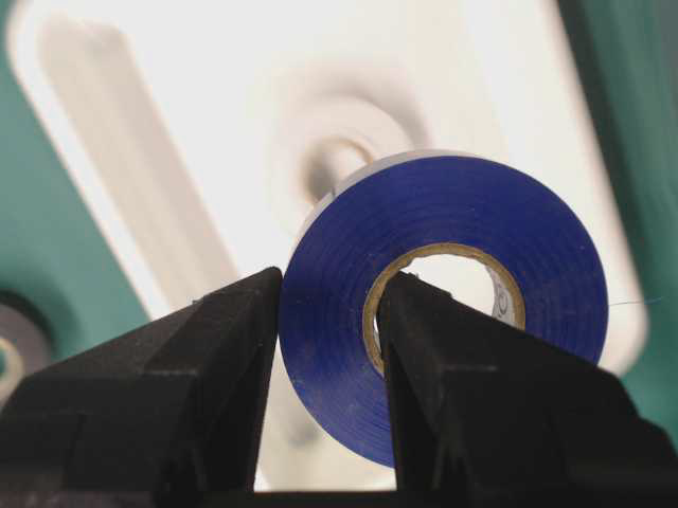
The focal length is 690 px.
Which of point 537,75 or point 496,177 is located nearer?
point 496,177

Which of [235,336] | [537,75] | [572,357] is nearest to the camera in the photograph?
[572,357]

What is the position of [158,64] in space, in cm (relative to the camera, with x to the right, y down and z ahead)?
(-6.8, -10.0, 35.6)

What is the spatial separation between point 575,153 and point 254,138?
16.7 centimetres

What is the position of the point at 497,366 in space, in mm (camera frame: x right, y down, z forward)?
(27, 14, 95)

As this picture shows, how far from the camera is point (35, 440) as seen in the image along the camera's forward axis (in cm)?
8.5

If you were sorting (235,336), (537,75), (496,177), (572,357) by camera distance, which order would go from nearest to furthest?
1. (572,357)
2. (235,336)
3. (496,177)
4. (537,75)

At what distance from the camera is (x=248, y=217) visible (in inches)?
15.04

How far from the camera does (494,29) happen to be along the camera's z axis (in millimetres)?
354

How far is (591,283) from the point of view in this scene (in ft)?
0.503

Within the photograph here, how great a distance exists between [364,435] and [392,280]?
4.0 centimetres

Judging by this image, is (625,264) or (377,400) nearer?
(377,400)

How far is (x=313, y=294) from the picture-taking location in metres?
0.156

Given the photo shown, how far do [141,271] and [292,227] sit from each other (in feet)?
0.279

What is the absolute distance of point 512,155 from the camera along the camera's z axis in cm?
38.5

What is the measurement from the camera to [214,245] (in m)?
0.382

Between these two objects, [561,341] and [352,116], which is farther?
[352,116]

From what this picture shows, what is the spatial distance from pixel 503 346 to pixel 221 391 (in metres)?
0.044

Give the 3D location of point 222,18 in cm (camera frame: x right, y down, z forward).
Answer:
(-3.6, -12.3, 35.7)

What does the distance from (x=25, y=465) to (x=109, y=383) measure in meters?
0.014

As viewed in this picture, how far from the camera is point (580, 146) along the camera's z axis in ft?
1.170

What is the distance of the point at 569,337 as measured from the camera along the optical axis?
0.506 ft
